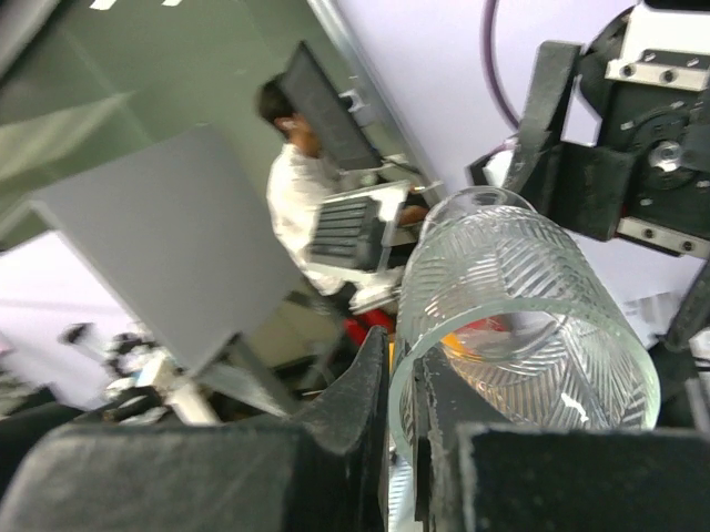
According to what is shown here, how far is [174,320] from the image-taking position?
7.329 ft

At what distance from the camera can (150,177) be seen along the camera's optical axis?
7.557 ft

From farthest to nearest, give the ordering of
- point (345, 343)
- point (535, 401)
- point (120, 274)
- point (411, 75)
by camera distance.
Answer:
point (345, 343) > point (120, 274) > point (411, 75) > point (535, 401)

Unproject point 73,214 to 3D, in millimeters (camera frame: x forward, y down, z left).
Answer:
(2040, -206, 1117)

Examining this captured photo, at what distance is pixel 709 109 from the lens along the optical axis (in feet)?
0.665

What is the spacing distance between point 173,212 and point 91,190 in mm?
344

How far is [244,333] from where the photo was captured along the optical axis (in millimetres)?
2461

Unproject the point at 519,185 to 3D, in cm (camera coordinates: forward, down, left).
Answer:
(23.7, -4.1, -8.4)

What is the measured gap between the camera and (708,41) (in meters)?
0.206

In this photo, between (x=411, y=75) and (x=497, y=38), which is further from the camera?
(x=411, y=75)

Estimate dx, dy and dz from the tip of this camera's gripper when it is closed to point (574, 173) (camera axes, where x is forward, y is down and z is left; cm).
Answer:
(11.2, -7.3, -10.9)

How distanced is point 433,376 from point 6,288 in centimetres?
352.2

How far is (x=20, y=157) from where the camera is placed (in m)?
3.483

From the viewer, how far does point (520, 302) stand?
11.2 cm

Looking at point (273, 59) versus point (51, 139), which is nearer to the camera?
point (273, 59)

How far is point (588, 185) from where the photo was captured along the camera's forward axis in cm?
25.6

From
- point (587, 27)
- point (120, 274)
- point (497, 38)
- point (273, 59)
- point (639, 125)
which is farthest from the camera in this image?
point (273, 59)

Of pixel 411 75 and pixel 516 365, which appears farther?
pixel 411 75

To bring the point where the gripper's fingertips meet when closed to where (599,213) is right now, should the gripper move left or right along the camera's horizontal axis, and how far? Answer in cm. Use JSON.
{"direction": "right", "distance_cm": 12.1}

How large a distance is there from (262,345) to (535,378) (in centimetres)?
313.6

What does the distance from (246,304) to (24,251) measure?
1.298 meters

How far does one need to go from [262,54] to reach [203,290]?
123.7 centimetres

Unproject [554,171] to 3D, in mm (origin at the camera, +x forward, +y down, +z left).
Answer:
(257, -53, -111)

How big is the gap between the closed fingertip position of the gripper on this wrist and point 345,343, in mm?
2723

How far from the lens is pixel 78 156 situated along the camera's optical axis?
3.307 metres

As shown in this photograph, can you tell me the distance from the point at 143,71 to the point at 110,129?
1.606ft

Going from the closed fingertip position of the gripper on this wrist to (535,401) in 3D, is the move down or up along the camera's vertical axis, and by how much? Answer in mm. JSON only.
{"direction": "down", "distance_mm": 23}
